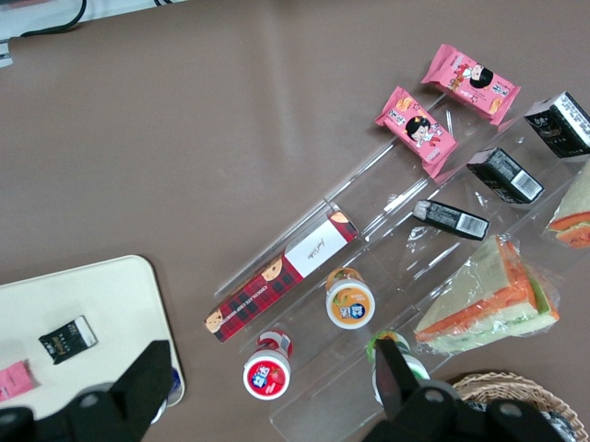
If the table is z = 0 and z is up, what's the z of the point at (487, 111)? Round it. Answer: 6 centimeters
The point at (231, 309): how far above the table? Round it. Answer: 11 centimeters
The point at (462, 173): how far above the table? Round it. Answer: 0 centimeters
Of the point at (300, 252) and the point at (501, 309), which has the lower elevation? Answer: the point at (300, 252)
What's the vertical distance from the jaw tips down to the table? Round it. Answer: 41 centimeters
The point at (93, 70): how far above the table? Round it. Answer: 0 centimeters
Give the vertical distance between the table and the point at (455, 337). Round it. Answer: 19 centimeters
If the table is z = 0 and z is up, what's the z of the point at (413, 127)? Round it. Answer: 6 centimeters
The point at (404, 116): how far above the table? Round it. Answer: 6 centimeters
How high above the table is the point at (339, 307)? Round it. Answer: 17 centimeters
